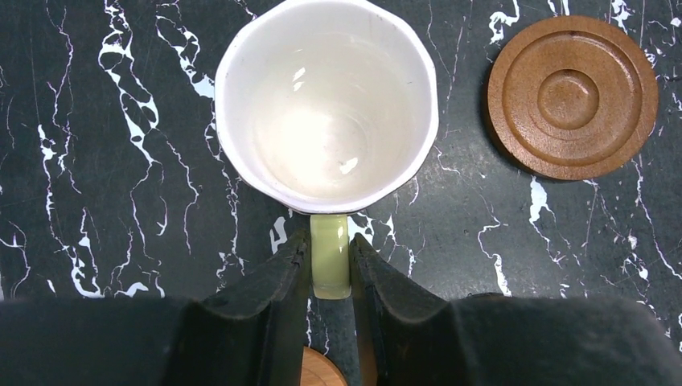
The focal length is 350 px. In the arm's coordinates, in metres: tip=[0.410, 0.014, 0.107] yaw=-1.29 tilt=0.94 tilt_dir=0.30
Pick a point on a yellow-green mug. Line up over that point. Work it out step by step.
Yellow-green mug: pixel (327, 98)
Going straight down, the gripper lands at: (329, 237)
Gap right in the picture: about -0.002 m
Gap up in the picture: about 0.063 m
Picture right, in the arm's axes = (cos(yaw), sin(yaw)) = (cos(-1.29), sin(-1.29)) = (0.277, -0.961)
Picture up, in the arm's axes = (-sin(yaw), cos(yaw)) = (0.961, 0.277)
Move = gap right * picture right + gap up * picture up = -0.002 * (0.277, -0.961) + 0.063 * (0.961, 0.277) = (0.060, 0.019) m
Target = tip + move = (0.410, 0.014) + (0.060, 0.019) = (0.470, 0.033) m
Distance to move = sqrt(0.060^2 + 0.019^2) = 0.063 m
Lined up before moving (within 0.02 m)? 0.063 >= 0.02, so no
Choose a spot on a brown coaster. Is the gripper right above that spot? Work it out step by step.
Brown coaster: pixel (574, 88)
Going straight down, the gripper lands at: (329, 237)
Gap right in the picture: about 0.162 m
Gap up in the picture: about 0.095 m
Picture right, in the arm's axes = (cos(yaw), sin(yaw)) = (cos(-1.29), sin(-1.29)) = (0.277, -0.961)
Picture up, in the arm's axes = (-sin(yaw), cos(yaw)) = (0.961, 0.277)
Move = gap right * picture right + gap up * picture up = 0.162 * (0.277, -0.961) + 0.095 * (0.961, 0.277) = (0.136, -0.129) m
Target = tip + move = (0.410, 0.014) + (0.136, -0.129) = (0.546, -0.115) m
Distance to move = sqrt(0.136^2 + (-0.129)^2) = 0.187 m
Lined up (within 0.02 m)? 0.187 >= 0.02, so no
